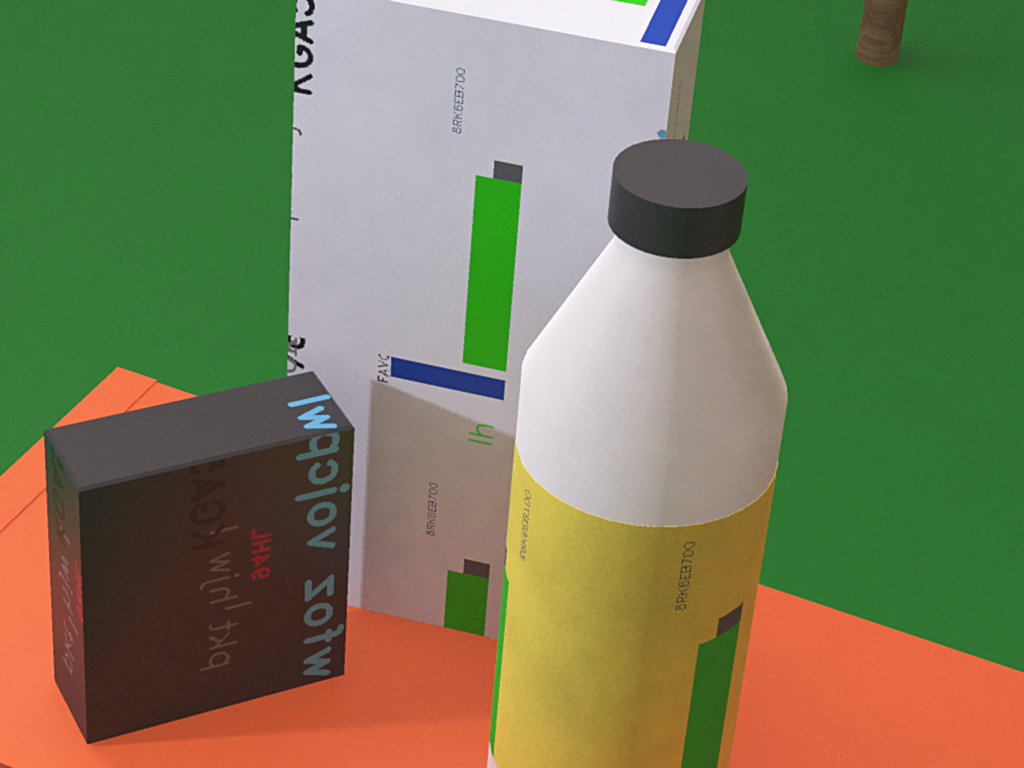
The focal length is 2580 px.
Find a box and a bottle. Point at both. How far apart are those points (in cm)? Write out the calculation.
Box: pixel (198, 553), depth ~ 65.5 cm
Bottle: pixel (640, 487), depth ~ 58.1 cm
Offset in the image plane ~ 11.0 cm
Depth offset = 65.5 - 58.1 = 7.4 cm
Distance = sqrt(offset in the image plane**2 + depth offset**2) = sqrt(11.0**2 + 7.4**2) = 13.3 cm
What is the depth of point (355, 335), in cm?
67.5
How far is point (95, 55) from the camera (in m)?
1.630
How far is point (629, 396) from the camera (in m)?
0.576
